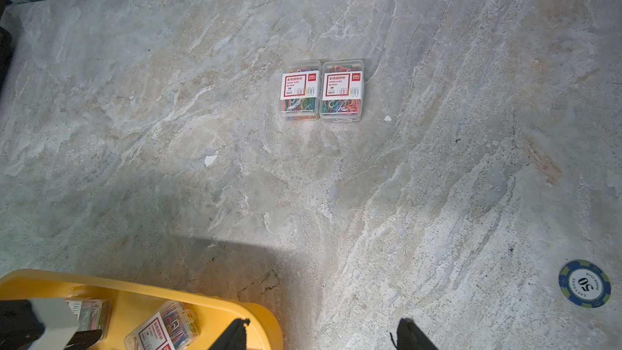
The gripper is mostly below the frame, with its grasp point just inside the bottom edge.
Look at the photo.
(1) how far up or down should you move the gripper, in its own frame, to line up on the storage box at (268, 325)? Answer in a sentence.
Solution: It's 10.5 cm down.
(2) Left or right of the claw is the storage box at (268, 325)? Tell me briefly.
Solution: From what I can see, left.
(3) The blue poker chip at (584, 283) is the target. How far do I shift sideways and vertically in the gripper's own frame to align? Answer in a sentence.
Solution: It's 26.0 cm right and 7.9 cm down.
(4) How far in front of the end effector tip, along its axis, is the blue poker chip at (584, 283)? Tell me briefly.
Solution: Approx. 10.7 cm.
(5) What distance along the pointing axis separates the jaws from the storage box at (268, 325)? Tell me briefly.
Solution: Roughly 8.2 cm.
